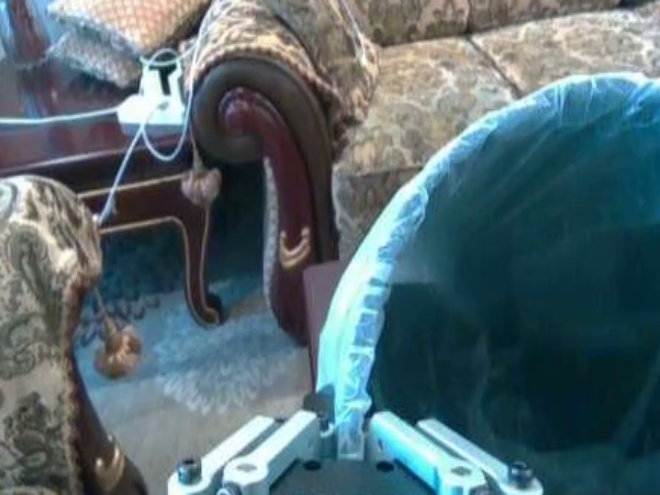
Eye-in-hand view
Q: How much more distant than the surface at (336, 365) is the surface at (354, 179)?
A: 102.2 cm
Q: How much more distant than the surface at (414, 477) is the surface at (273, 224)?
A: 114.8 cm
Q: How much more distant than the surface at (215, 120) is the surface at (283, 379)?
A: 21.2 cm
Q: Find the depth of the surface at (150, 38).
A: 133.7 cm
